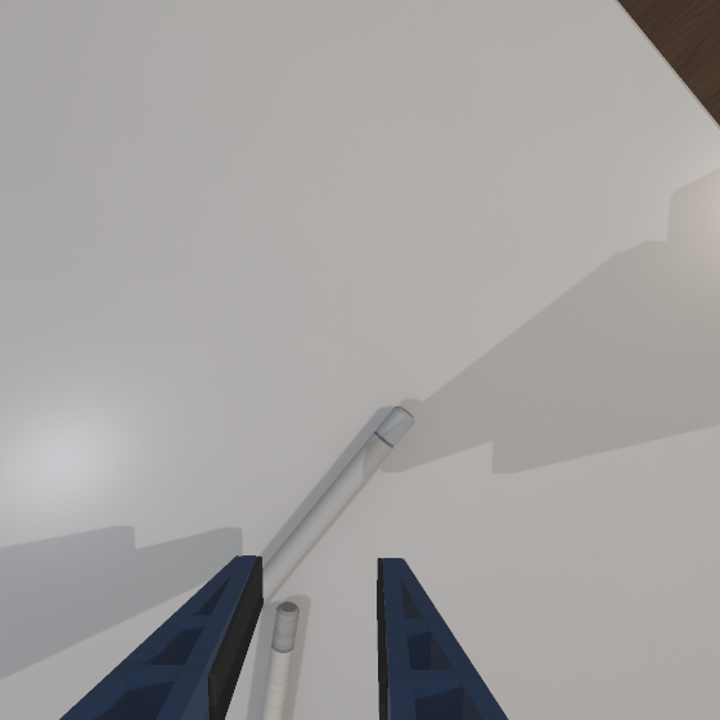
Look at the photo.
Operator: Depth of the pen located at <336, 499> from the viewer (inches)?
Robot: 6.1 in
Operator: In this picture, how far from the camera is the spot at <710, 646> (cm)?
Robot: 16.7 cm
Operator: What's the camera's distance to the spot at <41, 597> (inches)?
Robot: 6.6 in
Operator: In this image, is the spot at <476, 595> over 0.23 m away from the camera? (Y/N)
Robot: N
